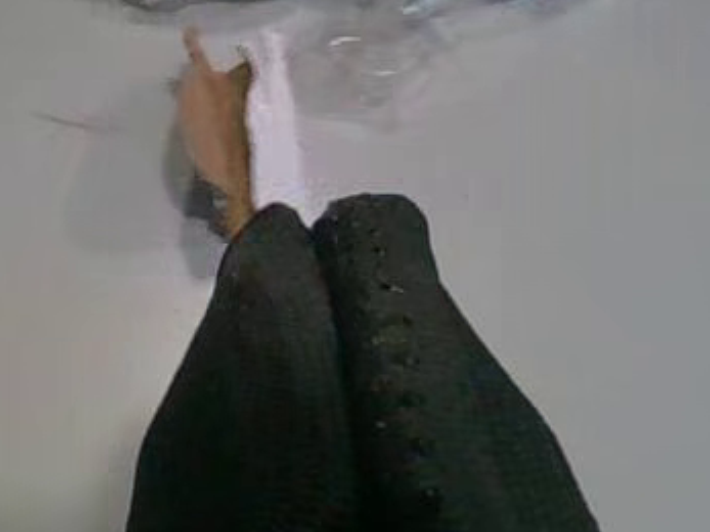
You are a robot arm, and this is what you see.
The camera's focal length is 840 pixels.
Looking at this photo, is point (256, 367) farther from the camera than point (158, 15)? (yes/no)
No.
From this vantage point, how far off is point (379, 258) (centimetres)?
8.1
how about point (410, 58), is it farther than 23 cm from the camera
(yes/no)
Yes.
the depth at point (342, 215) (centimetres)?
9.2
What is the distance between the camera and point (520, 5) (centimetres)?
36.0
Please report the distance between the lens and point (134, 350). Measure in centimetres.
21.2
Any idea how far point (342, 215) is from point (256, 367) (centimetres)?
2.9
